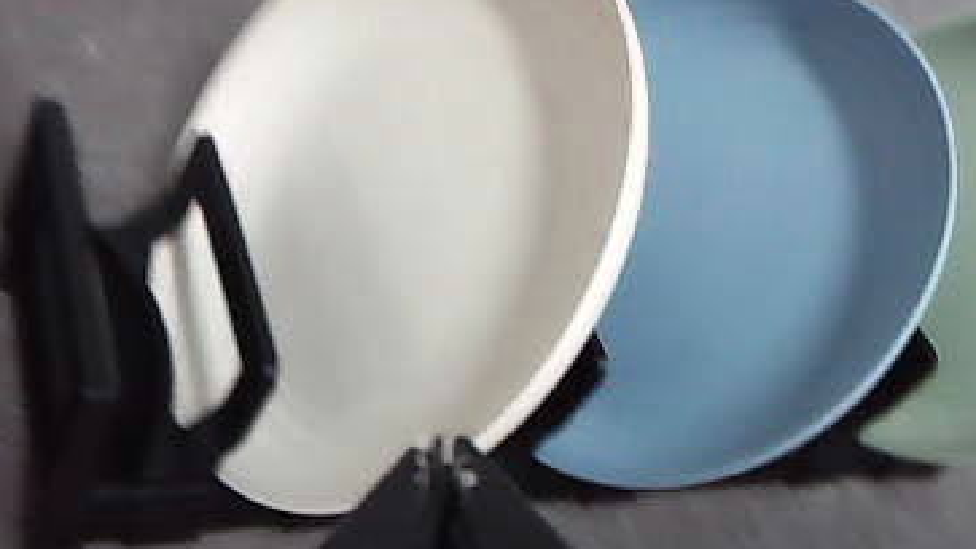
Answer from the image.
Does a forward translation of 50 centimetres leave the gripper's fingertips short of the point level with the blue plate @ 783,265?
No.
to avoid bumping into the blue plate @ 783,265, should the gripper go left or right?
left
